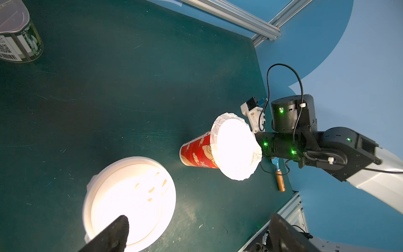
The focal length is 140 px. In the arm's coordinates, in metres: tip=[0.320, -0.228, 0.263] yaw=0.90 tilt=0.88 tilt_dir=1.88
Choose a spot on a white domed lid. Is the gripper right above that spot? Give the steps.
White domed lid: at (130, 200)
Going straight down, the gripper lands at: (161, 198)
Gap right in the image ≈ -0.031 m
Gap up in the image ≈ 0.001 m
Image right, in the arm's axes = (cos(yaw), sin(yaw)) = (cos(0.90), sin(0.90)) = (0.622, 0.783)
Image up, in the arm's axes = (-sin(yaw), cos(yaw)) = (-0.783, 0.622)
Move = gap right · image right + gap up · image up = -0.031 · (0.622, 0.783) + 0.001 · (-0.783, 0.622) = (-0.020, -0.024) m
Target = tip + move = (0.320, -0.228) + (-0.020, -0.024) = (0.300, -0.252) m
Distance to move = √((-0.020)² + (-0.024)²) = 0.031 m
Lined up (within 0.02 m)? 0.031 ≥ 0.02, so no
